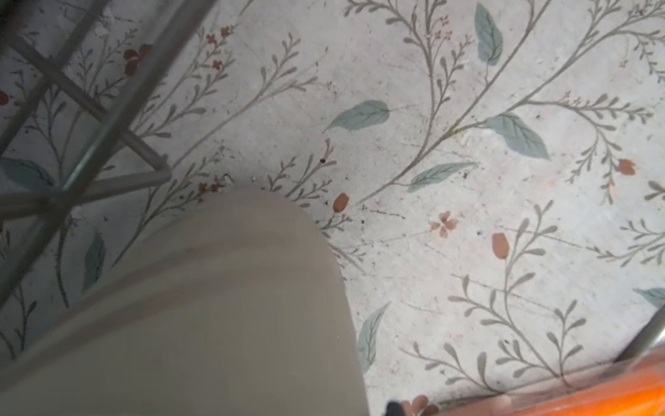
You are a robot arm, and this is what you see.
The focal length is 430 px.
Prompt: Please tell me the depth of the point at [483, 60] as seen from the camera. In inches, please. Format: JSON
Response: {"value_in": 6.8}

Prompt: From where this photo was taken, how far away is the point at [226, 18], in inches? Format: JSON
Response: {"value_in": 7.1}

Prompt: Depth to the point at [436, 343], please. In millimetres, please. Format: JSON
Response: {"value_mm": 190}

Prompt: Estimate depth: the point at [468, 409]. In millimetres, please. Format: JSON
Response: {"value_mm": 188}

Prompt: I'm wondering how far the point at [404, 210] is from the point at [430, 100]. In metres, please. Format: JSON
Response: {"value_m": 0.045}

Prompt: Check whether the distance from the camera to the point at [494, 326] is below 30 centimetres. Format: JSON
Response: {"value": true}

